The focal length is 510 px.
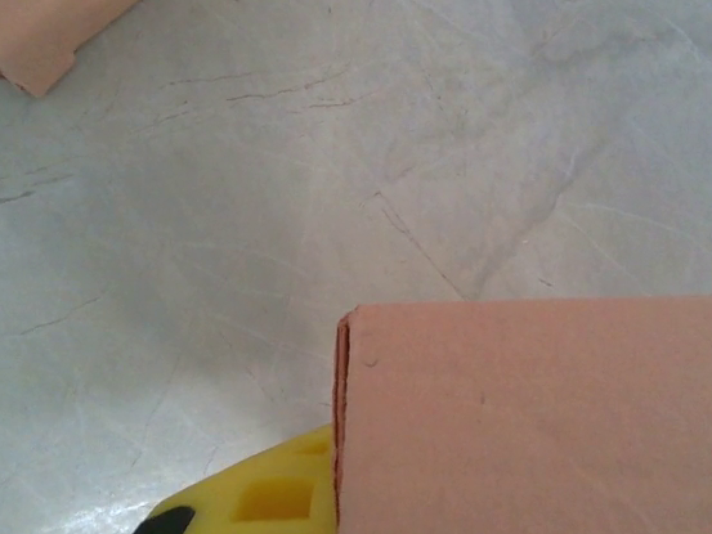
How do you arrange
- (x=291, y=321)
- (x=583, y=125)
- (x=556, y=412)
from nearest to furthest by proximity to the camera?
(x=556, y=412) < (x=291, y=321) < (x=583, y=125)

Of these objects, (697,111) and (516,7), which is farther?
(697,111)

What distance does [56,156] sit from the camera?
0.344ft

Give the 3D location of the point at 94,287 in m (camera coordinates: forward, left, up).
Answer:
(0.110, 0.057, -0.004)

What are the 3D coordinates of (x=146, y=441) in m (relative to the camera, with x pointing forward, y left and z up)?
(0.118, 0.049, -0.041)

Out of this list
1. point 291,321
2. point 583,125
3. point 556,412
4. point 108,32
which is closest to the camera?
point 556,412

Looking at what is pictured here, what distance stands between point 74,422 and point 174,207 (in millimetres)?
53

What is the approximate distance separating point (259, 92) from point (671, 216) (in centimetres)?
13.7

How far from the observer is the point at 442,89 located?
131 mm

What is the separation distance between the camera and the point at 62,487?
11.3 centimetres

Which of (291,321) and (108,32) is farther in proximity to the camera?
(291,321)

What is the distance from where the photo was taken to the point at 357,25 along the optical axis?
0.400 ft

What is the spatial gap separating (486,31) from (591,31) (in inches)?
1.43

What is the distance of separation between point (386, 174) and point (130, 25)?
6.6 centimetres

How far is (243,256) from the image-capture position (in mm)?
120

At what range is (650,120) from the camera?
0.156 m

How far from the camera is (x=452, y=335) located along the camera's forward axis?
61 mm

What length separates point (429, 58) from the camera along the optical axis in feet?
0.424

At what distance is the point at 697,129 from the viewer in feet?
0.534

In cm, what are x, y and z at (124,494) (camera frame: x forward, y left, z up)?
(11.8, 5.4, -5.3)

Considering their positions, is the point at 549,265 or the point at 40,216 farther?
the point at 549,265

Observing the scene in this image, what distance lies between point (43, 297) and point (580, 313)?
4.12 inches

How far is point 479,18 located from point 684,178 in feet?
0.295
